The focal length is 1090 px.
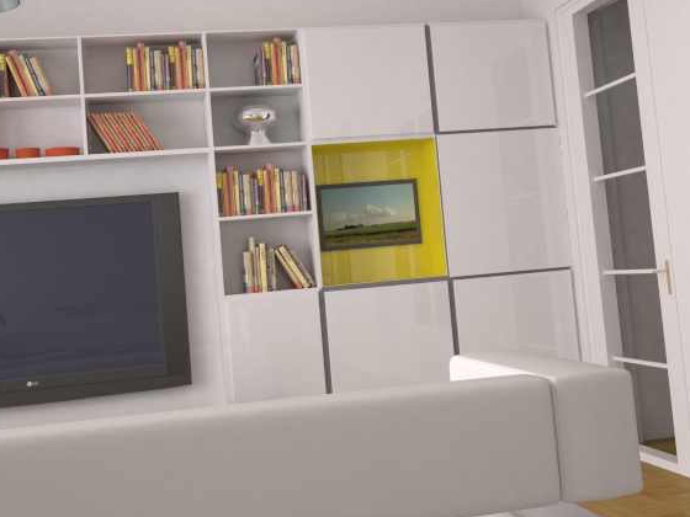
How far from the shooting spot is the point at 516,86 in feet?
20.7

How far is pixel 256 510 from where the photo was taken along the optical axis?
217 centimetres

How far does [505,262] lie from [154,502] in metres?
4.34

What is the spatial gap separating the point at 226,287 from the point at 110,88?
1307 millimetres

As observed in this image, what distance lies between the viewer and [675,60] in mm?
4899

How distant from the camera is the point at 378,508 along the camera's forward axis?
2.21 metres

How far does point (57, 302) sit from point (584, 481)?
4259 mm

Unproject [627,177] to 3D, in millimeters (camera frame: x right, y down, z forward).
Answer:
(1635, -465, 6250)

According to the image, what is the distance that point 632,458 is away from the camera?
7.61 ft

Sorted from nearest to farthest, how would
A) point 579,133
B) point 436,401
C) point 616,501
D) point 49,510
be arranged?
point 49,510
point 436,401
point 616,501
point 579,133

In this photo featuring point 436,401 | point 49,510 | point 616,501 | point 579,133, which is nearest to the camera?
point 49,510

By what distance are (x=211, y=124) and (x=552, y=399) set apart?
13.1 ft

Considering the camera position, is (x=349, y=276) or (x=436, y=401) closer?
(x=436, y=401)

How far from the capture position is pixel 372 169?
6.44m

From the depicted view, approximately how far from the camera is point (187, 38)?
611cm

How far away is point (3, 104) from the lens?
231 inches

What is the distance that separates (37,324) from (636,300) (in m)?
3.33

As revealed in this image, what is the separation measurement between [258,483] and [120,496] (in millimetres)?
260

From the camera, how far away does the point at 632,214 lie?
6248mm

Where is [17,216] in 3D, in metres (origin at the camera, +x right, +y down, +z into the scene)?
(-1.77, -0.23, 5.99)

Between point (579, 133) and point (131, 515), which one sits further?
point (579, 133)

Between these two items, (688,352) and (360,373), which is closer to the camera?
(688,352)

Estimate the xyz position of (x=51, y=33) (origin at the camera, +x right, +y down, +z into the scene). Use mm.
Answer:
(-1678, -1284, 6205)
